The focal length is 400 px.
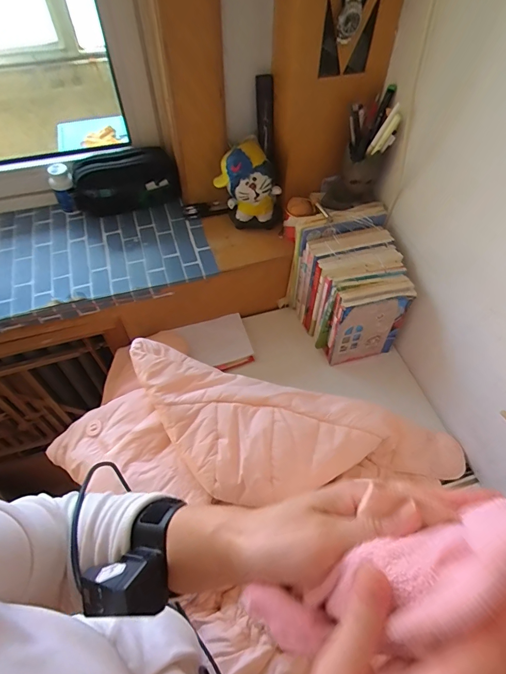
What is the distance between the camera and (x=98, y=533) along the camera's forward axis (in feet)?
1.060

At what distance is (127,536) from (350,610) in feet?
0.603

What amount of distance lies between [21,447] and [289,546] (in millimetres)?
1140

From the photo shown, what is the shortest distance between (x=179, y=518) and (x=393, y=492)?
0.538ft

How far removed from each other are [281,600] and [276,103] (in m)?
0.849

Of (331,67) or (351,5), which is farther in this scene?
(331,67)

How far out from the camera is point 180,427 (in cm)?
62.6

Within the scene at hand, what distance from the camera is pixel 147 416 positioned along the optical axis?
705mm

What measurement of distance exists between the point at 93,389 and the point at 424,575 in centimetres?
98.7

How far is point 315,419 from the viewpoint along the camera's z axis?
64.6 centimetres

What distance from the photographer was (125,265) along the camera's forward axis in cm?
84.3

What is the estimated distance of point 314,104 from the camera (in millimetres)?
752

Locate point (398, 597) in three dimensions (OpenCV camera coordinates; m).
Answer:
(0.075, 0.134, 0.203)

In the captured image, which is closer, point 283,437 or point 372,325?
point 283,437

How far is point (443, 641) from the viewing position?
18.2 cm

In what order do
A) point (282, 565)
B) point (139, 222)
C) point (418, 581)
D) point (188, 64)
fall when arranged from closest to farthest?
point (418, 581), point (282, 565), point (188, 64), point (139, 222)

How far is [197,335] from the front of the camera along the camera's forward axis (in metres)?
0.906

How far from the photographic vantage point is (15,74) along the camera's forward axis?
4.349 ft

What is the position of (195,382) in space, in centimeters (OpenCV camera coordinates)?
(-9.7, 7.6, 67.0)

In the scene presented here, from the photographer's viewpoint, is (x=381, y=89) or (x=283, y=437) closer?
(x=283, y=437)

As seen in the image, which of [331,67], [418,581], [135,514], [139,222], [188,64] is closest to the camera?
[418,581]

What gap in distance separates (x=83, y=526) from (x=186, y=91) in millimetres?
827

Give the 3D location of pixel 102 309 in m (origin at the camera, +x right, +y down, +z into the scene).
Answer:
(-0.309, -0.055, 0.819)
